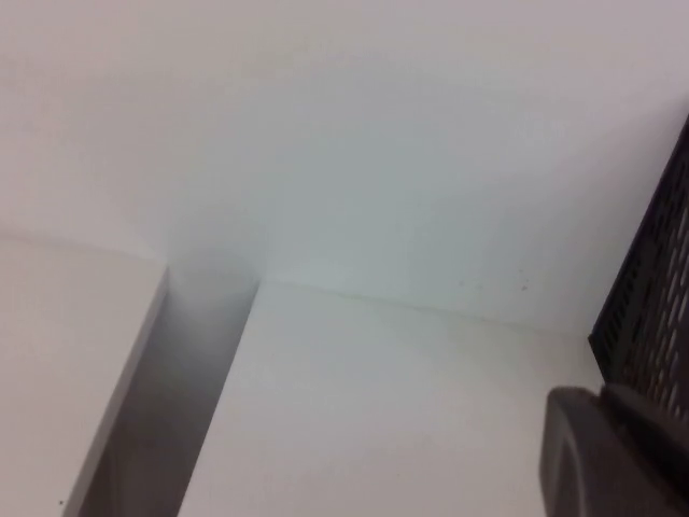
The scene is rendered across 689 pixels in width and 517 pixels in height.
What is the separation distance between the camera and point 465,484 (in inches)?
19.14

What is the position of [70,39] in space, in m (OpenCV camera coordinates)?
(-0.221, -0.187, 0.536)

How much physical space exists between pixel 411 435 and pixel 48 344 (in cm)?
30.4

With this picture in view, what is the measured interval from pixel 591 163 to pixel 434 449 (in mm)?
281

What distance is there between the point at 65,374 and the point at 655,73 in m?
0.53

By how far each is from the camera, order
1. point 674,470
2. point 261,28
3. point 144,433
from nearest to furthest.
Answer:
point 674,470 → point 261,28 → point 144,433

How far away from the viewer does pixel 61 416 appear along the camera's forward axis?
47.5 cm

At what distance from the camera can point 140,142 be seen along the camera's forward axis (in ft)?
1.91

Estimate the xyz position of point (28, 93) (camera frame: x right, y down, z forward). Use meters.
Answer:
(-0.268, -0.150, 0.563)

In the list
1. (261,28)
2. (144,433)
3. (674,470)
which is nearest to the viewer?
(674,470)

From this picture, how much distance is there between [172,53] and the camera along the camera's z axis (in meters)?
0.54

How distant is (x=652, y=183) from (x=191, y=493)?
18.04 inches

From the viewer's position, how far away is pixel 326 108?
21.88 inches

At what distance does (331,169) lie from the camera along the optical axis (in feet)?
1.92

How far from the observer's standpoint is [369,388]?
557 millimetres

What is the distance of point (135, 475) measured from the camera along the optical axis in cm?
83.5

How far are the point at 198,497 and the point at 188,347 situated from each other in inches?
11.49

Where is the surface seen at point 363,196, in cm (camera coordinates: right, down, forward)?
(2.1, -6.5, 59.9)

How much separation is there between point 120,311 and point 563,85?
42.7cm

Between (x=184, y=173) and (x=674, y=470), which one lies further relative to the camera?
(x=184, y=173)

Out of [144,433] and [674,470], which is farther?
[144,433]

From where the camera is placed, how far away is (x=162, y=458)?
2.671ft
